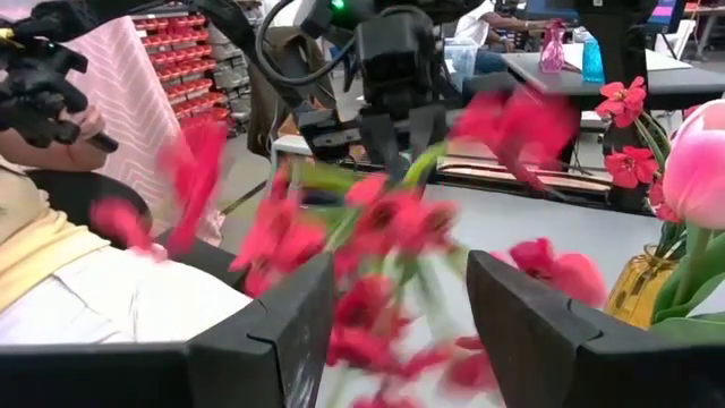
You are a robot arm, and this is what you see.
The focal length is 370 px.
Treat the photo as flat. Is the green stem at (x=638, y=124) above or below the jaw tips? Above
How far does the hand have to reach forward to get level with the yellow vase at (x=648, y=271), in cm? 24.6 centimeters
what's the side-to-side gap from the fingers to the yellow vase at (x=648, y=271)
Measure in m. 0.293 meters right
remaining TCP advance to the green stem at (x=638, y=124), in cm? 19.7 centimeters
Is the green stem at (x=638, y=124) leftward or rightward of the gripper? Right
